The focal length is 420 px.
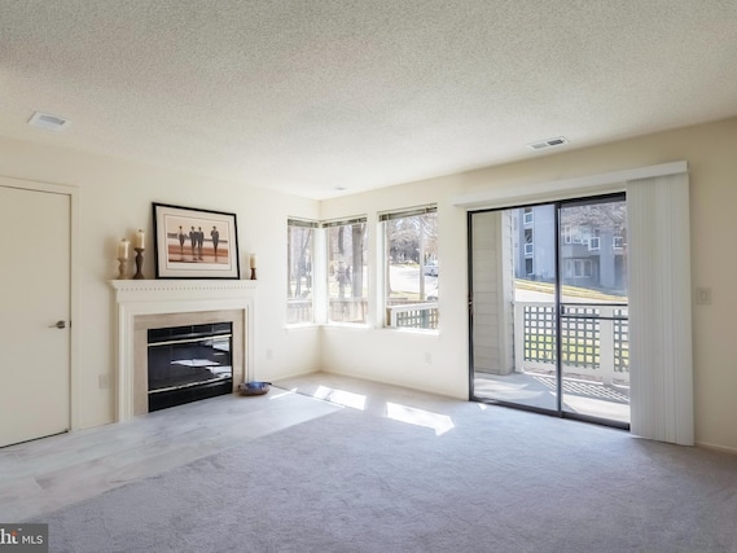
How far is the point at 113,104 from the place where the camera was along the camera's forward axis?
2.68 m

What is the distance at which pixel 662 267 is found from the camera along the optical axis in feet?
10.4

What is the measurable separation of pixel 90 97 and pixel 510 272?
394 cm

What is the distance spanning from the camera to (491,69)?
2.24m

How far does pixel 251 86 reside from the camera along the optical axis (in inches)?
96.0

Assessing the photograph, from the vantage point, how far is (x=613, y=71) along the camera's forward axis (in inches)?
89.9

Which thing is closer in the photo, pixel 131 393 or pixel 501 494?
pixel 501 494

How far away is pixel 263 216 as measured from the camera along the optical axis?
5093 mm

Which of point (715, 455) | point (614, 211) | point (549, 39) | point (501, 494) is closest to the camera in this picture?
point (549, 39)

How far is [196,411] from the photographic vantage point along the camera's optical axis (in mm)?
4062

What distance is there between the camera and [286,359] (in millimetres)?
5356

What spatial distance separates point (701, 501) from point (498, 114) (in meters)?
2.59

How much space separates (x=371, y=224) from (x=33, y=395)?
3644mm

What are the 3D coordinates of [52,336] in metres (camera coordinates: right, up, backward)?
(-2.58, -0.49, -3.48)

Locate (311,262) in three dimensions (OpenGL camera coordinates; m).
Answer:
(-0.79, 0.20, -5.84)

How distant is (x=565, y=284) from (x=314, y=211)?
10.9ft

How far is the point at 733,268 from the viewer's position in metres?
2.94

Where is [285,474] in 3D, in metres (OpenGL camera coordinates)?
(-0.53, -1.26, -2.69)

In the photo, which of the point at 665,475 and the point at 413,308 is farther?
the point at 413,308

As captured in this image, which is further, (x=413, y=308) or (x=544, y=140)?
(x=413, y=308)

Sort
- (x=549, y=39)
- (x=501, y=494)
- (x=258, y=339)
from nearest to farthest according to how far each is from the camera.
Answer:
(x=549, y=39) < (x=501, y=494) < (x=258, y=339)

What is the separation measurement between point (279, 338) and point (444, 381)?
6.92 ft

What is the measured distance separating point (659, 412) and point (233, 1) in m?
3.79
